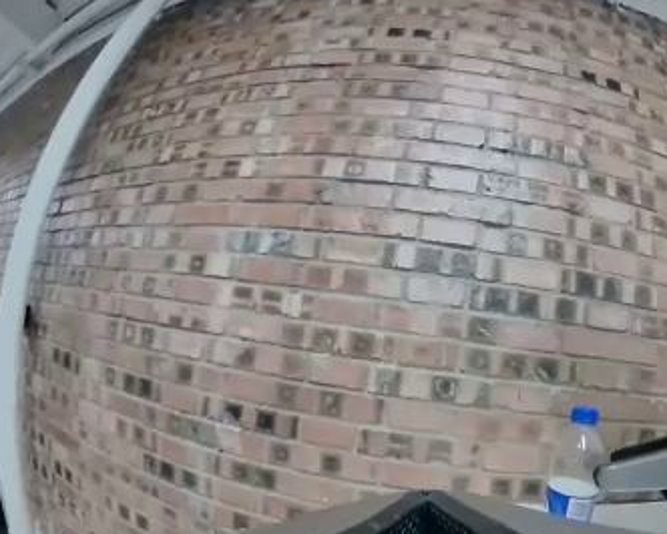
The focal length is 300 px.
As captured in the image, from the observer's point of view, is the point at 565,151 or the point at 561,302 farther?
the point at 565,151

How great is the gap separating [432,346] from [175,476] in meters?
0.680

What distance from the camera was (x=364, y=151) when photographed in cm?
68.5

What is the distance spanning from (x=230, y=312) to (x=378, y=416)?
0.384 meters

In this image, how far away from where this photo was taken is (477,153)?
1.994ft

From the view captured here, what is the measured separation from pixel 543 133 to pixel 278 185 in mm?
614

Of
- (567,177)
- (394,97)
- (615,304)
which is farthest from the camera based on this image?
(394,97)

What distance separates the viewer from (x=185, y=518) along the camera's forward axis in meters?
0.593

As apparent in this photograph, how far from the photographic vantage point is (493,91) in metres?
0.647

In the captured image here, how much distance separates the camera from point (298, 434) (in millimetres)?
556

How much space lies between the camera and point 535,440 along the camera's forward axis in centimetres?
41.0

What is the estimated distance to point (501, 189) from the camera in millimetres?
568

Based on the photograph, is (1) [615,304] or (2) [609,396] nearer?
(2) [609,396]

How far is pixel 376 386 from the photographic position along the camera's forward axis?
534 mm

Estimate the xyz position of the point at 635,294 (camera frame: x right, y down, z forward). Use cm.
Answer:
(59.9, 2.5, 41.9)

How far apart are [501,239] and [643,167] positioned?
17.41 inches

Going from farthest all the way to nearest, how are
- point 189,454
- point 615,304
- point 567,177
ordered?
1. point 189,454
2. point 567,177
3. point 615,304

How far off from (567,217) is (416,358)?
1.414ft

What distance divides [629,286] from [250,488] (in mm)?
918

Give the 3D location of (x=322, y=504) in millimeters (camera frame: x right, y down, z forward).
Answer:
(-52, 461, 502)

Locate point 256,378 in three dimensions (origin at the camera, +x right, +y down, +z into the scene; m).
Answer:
(-0.166, 0.221, 0.615)

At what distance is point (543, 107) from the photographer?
599 mm

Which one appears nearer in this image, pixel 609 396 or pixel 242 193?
pixel 609 396
